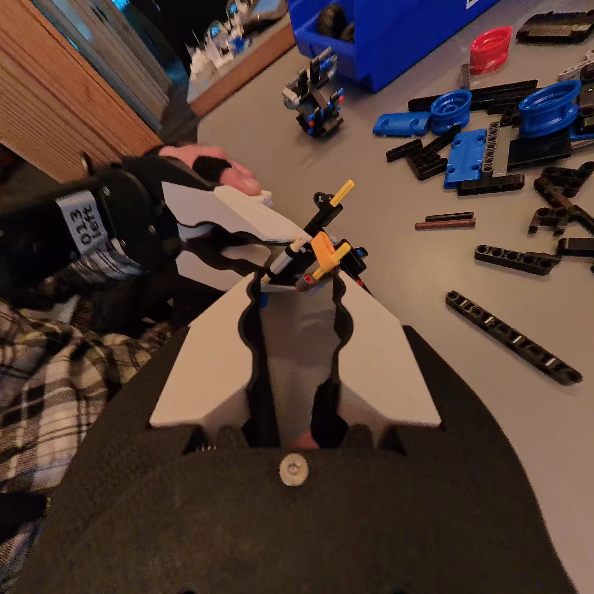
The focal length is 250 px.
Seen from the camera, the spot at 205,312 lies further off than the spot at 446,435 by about 39 millimetres.
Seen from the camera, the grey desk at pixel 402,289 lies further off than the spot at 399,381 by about 113 millimetres.
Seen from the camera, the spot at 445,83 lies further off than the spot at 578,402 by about 140 millimetres.
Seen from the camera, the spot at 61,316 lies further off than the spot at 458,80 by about 135 millimetres.
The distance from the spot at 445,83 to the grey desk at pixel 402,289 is 243 millimetres.
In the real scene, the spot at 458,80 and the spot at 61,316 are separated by 601 millimetres, point to point.
